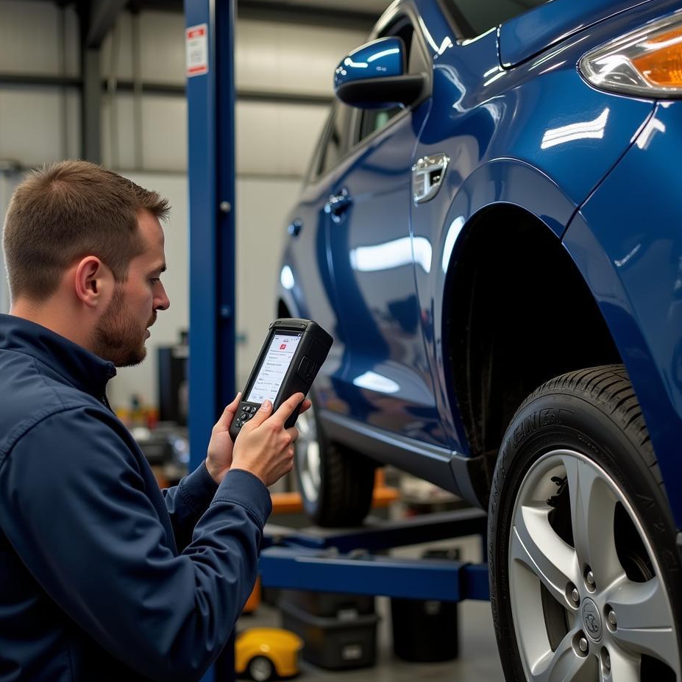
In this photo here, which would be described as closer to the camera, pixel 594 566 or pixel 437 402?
pixel 594 566

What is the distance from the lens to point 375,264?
2347 mm

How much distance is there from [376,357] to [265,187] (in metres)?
8.22

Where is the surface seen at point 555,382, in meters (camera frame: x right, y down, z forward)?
(0.33, 0.06, 1.53)

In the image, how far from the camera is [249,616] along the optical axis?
5.03 metres

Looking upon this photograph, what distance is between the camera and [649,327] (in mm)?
1214

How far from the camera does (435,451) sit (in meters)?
2.13

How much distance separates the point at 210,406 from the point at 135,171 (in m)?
8.02

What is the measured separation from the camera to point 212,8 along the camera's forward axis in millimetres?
2610

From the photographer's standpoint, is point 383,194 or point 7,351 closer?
point 7,351

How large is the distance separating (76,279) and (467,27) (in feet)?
4.13

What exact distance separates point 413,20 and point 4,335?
4.82 ft

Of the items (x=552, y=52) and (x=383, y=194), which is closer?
(x=552, y=52)

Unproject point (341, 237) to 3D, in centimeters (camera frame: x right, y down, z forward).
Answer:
(0, -28, 268)

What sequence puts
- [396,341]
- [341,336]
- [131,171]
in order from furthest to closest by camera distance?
[131,171], [341,336], [396,341]

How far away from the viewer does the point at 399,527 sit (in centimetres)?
343

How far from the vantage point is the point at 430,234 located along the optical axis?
6.54ft

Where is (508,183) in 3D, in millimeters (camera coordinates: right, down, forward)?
(264, -248, 1573)

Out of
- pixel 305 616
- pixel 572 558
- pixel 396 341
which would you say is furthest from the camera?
pixel 305 616

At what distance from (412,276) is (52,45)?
363 inches

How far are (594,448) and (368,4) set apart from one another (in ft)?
33.4

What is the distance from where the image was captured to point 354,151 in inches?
107

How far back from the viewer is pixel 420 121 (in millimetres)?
2120
